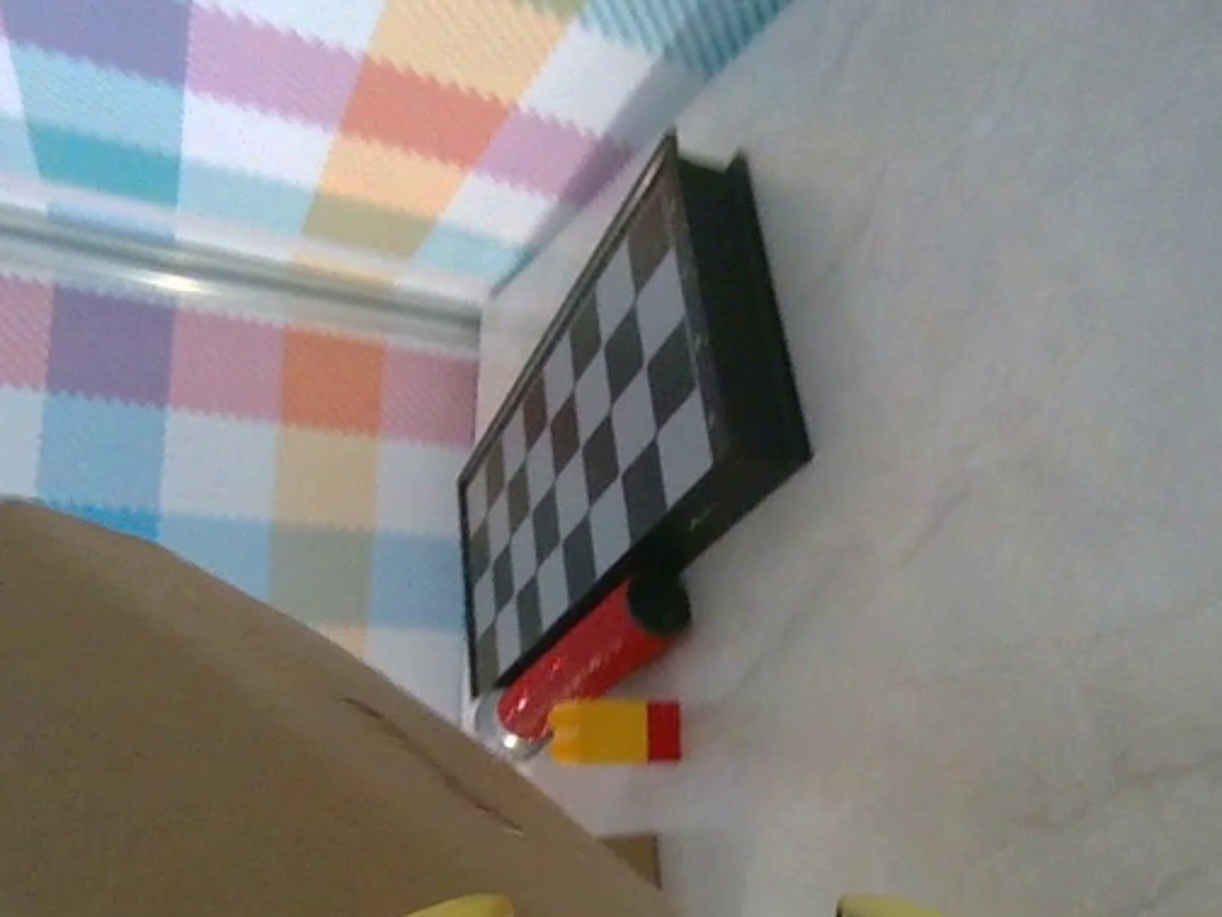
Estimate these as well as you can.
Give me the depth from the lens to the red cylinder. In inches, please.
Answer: Approx. 18.9 in
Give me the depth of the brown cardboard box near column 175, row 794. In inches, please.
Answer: Approx. 4.6 in
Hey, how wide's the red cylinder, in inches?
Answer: Approx. 1.5 in
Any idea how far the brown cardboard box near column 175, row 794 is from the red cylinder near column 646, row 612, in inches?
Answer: Approx. 14.5 in
